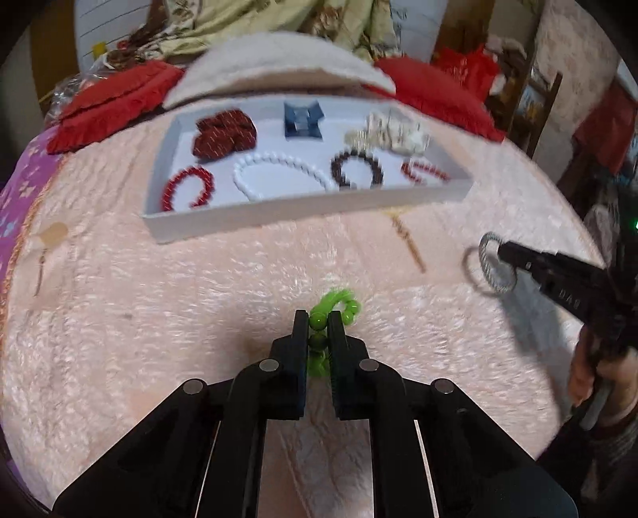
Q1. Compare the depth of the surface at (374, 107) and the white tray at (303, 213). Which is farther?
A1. the surface at (374, 107)

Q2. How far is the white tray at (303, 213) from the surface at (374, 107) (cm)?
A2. 27 cm

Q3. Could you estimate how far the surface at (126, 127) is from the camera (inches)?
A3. 11 in

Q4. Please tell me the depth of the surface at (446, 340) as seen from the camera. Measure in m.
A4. 0.16 m

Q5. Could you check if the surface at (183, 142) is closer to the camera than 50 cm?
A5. yes

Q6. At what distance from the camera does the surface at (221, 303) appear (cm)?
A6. 16 cm

